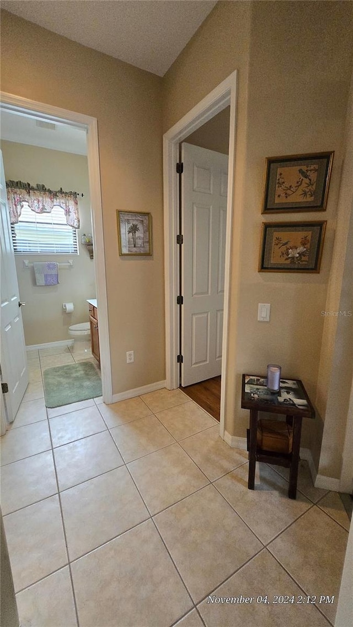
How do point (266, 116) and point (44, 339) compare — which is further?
point (44, 339)

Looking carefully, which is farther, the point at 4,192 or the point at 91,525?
the point at 4,192

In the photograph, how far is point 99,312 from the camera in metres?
2.17

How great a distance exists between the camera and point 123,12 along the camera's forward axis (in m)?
1.53

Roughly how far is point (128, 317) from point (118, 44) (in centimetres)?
205

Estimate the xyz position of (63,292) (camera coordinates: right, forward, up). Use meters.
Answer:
(-1.75, 3.78, 0.33)

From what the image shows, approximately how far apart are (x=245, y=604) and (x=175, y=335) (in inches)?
70.7

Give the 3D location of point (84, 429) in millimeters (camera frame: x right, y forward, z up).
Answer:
(-755, 1995, -948)

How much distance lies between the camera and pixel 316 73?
1.27 metres

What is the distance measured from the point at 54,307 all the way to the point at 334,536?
385 centimetres

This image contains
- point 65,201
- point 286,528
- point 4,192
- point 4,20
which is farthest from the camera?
point 65,201

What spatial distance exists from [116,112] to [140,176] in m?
0.48

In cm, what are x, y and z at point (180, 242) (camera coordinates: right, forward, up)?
(3, 231, 67)

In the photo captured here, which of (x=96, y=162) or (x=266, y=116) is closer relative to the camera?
(x=266, y=116)

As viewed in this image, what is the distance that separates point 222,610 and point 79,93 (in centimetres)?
307

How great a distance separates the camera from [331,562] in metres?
1.09

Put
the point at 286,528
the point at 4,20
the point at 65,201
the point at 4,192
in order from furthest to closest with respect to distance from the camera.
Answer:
the point at 65,201, the point at 4,192, the point at 4,20, the point at 286,528

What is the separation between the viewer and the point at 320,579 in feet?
3.41

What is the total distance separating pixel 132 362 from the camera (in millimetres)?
2402

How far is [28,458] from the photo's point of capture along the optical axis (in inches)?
66.7

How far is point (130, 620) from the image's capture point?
922mm

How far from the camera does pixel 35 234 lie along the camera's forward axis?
348cm

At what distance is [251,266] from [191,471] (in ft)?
4.49
